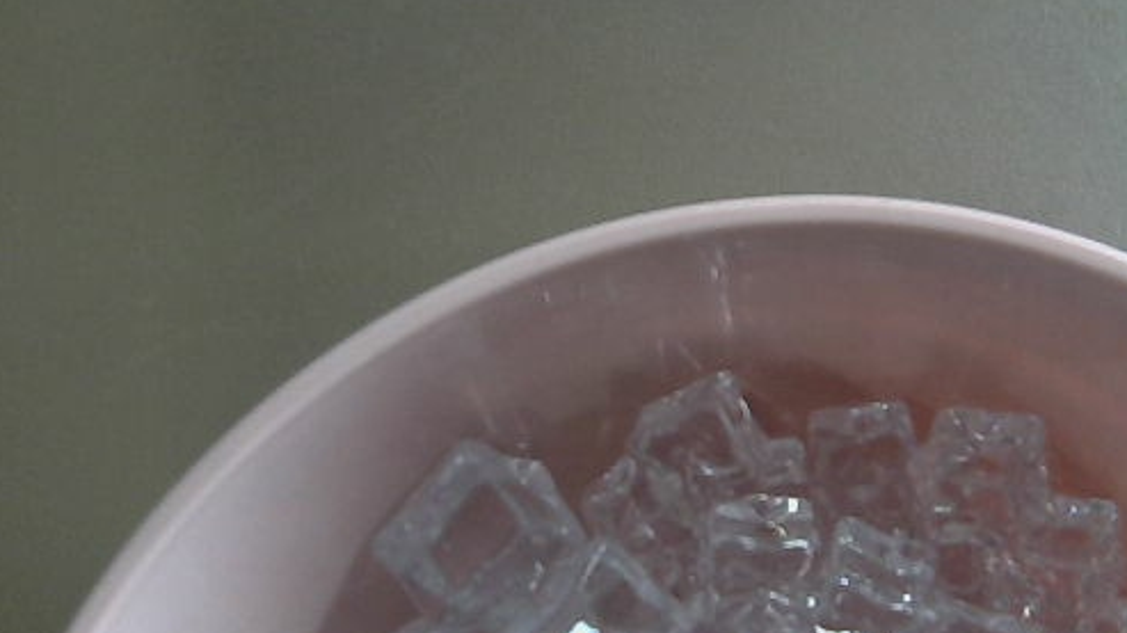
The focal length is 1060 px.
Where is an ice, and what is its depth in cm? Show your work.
Pixel: (474, 545)
Endpoints: (420, 607), (543, 466)
Apparent span = √((543 − 420)² + (607 − 466)²) = 187 px
Real span ≈ 3.2 cm
Distance from the camera = focal length × real span / apparent span = 1060 × 3.2 / 187 = 18.1 cm
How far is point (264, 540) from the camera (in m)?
0.14
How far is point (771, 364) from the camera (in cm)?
18.0
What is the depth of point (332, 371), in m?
0.13
